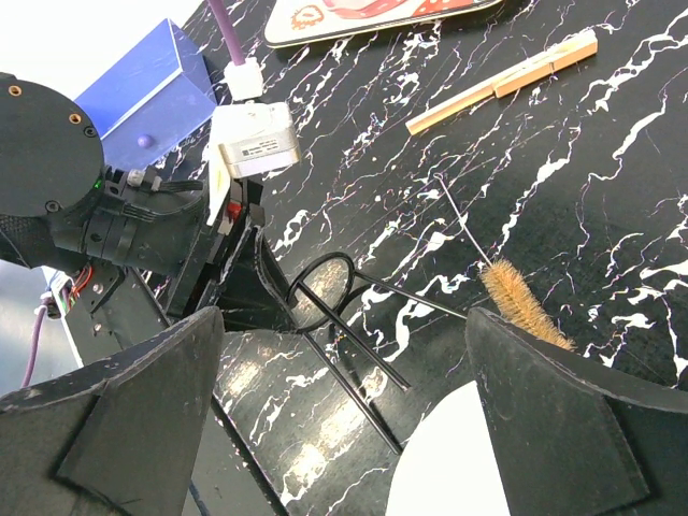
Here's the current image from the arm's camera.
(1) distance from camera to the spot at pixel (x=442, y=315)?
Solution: 34.5cm
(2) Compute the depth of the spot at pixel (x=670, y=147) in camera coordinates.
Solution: 31.0cm
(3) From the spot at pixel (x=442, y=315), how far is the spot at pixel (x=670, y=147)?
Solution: 21.1cm
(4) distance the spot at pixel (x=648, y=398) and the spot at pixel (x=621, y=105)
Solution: 35.4cm
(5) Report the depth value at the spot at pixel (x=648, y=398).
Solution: 6.8cm
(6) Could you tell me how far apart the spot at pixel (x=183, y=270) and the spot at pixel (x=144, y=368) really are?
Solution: 17.3cm
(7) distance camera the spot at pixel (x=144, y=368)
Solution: 9.2cm
